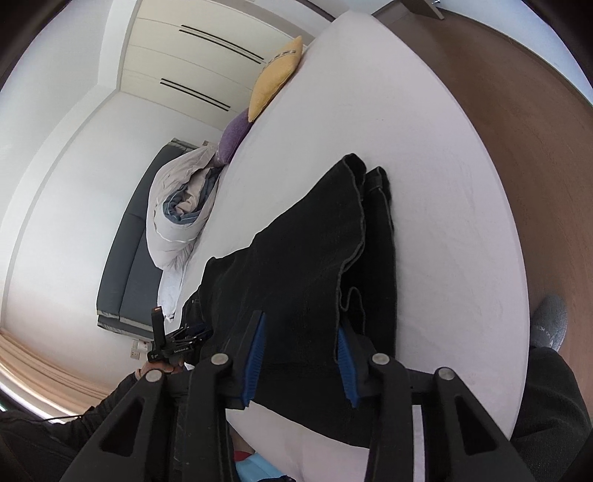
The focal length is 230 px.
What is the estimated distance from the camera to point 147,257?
1.602 metres

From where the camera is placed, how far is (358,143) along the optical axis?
24.4 cm

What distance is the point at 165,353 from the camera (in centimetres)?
46.0

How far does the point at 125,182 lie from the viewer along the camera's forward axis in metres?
1.704

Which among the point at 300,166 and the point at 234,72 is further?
the point at 234,72

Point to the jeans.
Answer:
(315, 260)

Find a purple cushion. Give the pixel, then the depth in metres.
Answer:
(235,135), 1.113 metres

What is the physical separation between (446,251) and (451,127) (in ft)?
0.378

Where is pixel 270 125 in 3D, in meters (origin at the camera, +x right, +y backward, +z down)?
(-0.088, -0.708, -0.463)

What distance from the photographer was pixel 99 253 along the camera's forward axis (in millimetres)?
1455

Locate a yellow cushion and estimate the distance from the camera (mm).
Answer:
(276, 83), 842 mm

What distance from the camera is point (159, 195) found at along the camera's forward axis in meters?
1.121

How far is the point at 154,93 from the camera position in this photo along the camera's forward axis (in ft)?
6.255

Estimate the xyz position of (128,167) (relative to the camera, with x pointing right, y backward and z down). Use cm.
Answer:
(-171.6, -174.7, -92.3)

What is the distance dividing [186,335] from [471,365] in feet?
1.899

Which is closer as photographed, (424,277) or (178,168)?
(424,277)

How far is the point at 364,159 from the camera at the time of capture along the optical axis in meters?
0.227

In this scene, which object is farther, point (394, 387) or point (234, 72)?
point (234, 72)

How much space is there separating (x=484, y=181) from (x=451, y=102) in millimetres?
101

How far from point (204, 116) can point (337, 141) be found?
2.851 m
